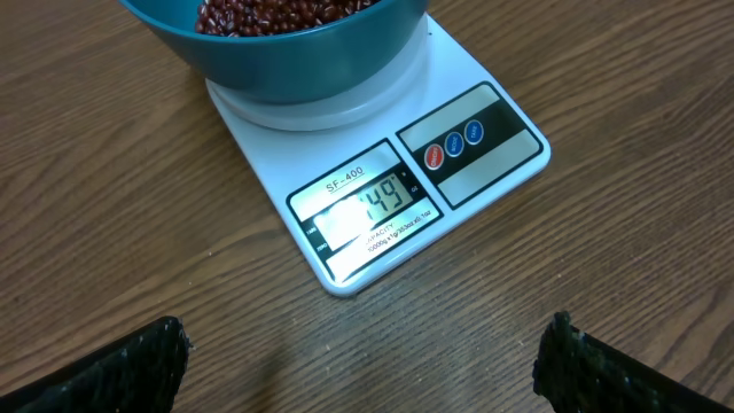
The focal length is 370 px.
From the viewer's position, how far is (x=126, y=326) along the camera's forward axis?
203 millimetres

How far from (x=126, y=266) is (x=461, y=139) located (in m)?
0.21

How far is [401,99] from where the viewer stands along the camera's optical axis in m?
0.22

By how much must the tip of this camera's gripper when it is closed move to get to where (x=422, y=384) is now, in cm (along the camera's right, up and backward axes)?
(2.7, -5.4, -8.8)

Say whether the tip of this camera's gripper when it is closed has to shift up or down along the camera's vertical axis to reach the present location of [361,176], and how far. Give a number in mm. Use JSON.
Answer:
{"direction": "up", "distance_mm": 52}

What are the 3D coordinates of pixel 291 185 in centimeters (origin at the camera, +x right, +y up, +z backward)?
(-4.3, 1.3, -20.7)

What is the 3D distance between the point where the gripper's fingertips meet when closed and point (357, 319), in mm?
105

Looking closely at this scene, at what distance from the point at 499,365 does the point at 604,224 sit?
0.10 m

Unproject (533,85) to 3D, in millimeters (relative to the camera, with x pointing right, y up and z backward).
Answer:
(111, 83, -250)

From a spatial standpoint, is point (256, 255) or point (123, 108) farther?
point (123, 108)

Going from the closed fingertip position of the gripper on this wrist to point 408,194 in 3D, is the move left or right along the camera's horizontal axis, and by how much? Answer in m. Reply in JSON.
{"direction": "right", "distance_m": 0.023}

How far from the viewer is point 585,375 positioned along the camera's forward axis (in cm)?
7.7

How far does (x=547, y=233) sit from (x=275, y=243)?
155 millimetres

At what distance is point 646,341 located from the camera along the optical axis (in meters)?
0.18

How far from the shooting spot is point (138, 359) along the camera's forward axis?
0.08 metres

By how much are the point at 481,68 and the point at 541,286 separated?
0.441ft

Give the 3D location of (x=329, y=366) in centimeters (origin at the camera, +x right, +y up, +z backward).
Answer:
(-2.0, -8.1, -18.9)

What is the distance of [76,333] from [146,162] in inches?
4.26

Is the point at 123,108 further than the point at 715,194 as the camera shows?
Yes

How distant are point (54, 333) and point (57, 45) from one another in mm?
230

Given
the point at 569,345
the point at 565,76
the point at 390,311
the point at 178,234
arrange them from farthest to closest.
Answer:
the point at 565,76 → the point at 178,234 → the point at 390,311 → the point at 569,345

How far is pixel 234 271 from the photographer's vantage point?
0.694 feet

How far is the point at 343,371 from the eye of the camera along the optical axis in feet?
0.62

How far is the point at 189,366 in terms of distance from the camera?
7.58 inches

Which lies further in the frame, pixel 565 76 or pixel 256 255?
pixel 565 76

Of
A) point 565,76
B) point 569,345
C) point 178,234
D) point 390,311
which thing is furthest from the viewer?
point 565,76

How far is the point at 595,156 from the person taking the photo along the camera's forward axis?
0.745ft
